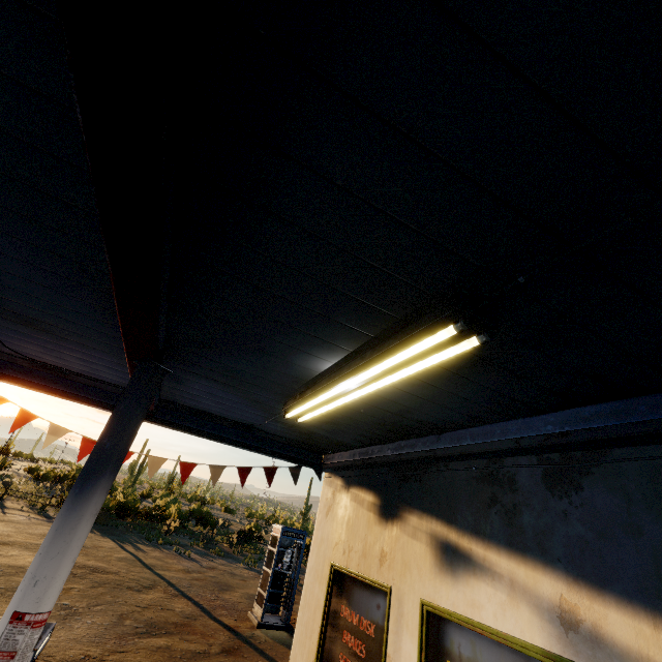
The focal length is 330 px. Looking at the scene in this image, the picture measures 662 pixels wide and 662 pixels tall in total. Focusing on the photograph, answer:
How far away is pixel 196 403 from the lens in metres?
5.38

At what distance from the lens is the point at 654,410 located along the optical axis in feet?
7.82

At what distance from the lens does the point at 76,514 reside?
8.75 feet

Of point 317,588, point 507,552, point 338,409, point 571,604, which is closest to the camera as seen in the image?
point 571,604

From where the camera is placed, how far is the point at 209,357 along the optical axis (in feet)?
11.5

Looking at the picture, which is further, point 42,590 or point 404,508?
point 404,508

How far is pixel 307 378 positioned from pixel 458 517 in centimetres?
235

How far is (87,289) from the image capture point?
8.96ft

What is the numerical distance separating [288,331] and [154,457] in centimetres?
450

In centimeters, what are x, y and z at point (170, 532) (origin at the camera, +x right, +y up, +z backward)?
(-1123, -1405, -2311)

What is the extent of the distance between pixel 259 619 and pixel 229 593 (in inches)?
141

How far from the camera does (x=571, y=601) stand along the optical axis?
2551 millimetres

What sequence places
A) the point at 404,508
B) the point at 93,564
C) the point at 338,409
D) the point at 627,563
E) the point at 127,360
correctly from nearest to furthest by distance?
the point at 627,563
the point at 127,360
the point at 338,409
the point at 404,508
the point at 93,564

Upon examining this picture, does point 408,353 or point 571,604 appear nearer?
point 408,353

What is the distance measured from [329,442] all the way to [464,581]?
9.64 ft

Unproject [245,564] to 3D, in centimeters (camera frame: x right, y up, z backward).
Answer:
(-499, -1363, -1934)

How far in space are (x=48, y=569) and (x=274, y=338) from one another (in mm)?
2405

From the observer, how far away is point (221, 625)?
963 centimetres

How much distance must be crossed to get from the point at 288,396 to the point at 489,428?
7.65 ft

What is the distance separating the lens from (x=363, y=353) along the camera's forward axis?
2.73m

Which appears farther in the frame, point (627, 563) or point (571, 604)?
point (571, 604)

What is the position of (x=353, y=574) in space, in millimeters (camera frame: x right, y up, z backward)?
(336, -3685, -5008)

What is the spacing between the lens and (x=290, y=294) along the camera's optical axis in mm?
2236
